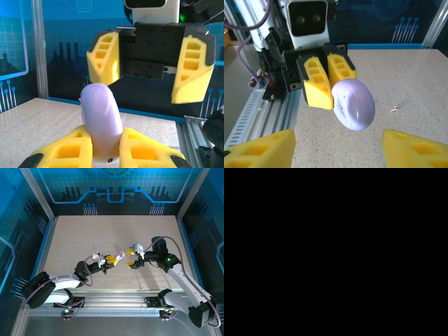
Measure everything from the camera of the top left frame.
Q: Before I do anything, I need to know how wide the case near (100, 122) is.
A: 1.9 centimeters.
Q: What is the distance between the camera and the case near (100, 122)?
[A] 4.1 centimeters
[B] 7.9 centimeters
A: [B] 7.9 centimeters
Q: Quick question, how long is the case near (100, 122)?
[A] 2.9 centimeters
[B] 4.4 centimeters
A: [B] 4.4 centimeters
